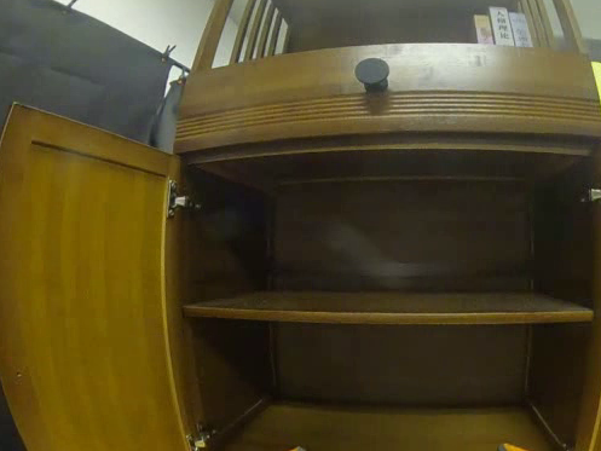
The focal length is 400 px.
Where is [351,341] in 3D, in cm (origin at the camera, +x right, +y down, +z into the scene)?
(10.4, 28.4, 80.0)

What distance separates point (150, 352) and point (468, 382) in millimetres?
643

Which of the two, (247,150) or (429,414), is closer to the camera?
(247,150)

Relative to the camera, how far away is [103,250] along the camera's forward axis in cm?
39.8

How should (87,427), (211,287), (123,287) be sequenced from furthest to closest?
1. (211,287)
2. (123,287)
3. (87,427)

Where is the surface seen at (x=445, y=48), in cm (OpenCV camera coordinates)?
(16.2, -25.8, 41.7)

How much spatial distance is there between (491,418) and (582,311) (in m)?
0.41

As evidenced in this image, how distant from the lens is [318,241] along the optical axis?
2.685ft

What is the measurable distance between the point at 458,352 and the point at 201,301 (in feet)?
1.76

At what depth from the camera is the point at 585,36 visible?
96.0 centimetres

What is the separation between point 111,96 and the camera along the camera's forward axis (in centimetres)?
107.0

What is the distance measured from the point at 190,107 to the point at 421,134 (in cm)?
30.9

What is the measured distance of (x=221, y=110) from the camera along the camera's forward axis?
1.594 feet

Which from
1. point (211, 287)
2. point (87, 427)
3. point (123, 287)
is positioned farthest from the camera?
point (211, 287)

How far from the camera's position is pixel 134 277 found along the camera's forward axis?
44.0 centimetres

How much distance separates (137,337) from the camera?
43.0 centimetres

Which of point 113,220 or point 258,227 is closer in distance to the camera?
point 113,220

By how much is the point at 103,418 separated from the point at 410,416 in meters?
0.59

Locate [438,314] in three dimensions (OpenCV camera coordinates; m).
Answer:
(0.147, 0.109, 0.387)

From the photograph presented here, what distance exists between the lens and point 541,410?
1.731ft

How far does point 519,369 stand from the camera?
668 mm

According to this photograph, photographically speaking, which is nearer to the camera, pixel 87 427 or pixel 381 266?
pixel 87 427

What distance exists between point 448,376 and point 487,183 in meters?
0.47
